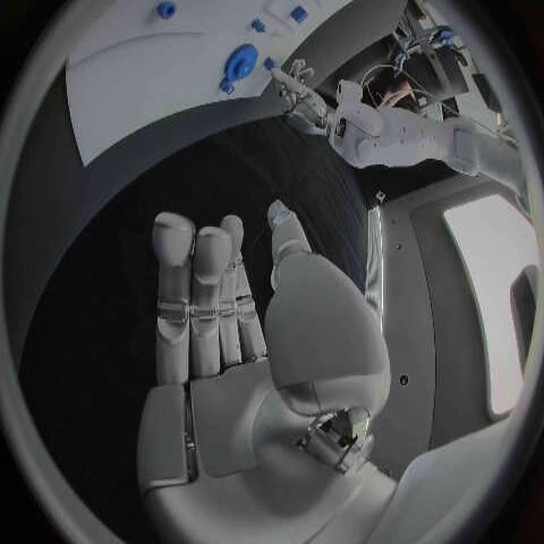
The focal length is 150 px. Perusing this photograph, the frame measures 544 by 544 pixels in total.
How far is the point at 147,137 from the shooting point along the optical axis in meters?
0.160

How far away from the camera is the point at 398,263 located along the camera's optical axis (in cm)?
147.8

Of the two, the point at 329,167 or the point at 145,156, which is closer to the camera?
the point at 145,156

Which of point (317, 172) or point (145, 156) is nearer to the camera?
point (145, 156)

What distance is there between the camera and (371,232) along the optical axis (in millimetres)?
2188

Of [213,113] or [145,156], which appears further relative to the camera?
[213,113]

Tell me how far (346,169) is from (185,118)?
8.223 ft

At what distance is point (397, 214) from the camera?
6.214 ft

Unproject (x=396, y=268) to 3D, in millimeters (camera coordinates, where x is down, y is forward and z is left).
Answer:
(-25, 1476, -1566)

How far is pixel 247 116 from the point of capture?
370 mm

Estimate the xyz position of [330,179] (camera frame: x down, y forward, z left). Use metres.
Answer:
(-0.806, 1.495, -0.693)

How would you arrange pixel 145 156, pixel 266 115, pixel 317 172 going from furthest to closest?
pixel 317 172, pixel 266 115, pixel 145 156

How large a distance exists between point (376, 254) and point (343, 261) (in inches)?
34.68

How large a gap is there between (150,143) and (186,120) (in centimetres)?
7.6

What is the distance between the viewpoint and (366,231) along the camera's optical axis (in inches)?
87.31

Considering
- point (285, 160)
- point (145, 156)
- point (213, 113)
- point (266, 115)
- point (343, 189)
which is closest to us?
point (145, 156)

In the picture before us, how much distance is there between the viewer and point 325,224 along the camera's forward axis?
1284 millimetres

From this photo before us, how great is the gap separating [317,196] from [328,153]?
0.803 meters

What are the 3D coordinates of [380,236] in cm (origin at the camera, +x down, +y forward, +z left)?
(-42.9, 198.2, -175.5)

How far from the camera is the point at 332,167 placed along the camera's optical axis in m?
1.612

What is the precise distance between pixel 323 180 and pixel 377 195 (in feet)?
5.988

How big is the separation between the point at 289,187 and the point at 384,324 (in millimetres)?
1384

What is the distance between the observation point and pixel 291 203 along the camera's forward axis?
3.214 ft
